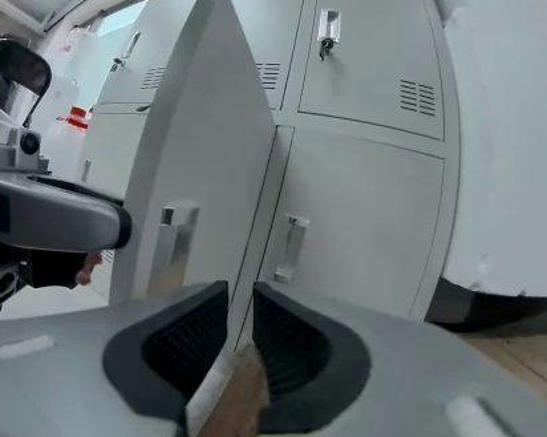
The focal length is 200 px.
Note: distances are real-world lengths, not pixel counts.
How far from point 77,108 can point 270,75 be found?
0.723 metres

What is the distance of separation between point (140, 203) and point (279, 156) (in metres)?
0.257

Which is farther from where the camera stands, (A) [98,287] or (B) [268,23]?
(A) [98,287]

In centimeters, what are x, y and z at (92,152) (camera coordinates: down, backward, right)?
(-16.9, -40.1, -49.9)

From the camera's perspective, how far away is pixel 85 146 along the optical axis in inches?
16.03

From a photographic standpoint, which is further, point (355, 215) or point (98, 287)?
point (98, 287)

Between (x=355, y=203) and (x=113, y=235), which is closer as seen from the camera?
(x=113, y=235)

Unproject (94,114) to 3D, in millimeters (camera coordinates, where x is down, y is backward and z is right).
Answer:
(-292, -401, -523)

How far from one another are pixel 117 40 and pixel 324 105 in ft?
8.830

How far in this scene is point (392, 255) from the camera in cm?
29.6

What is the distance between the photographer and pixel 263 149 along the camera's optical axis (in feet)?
0.940

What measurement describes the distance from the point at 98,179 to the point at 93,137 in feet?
0.465

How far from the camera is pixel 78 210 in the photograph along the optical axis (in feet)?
0.219

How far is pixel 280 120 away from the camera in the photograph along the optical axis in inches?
12.49

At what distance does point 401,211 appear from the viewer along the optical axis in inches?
11.46

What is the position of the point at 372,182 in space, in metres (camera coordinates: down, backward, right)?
(-0.052, -0.297, 0.154)

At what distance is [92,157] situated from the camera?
40.0 cm

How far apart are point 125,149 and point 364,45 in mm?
564

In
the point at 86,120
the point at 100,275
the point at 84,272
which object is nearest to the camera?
the point at 84,272

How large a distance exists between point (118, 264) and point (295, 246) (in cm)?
25.4

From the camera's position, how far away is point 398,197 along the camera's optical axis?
0.291m

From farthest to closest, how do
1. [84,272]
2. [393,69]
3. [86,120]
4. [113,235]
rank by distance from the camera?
[86,120], [393,69], [84,272], [113,235]

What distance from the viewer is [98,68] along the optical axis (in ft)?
4.318
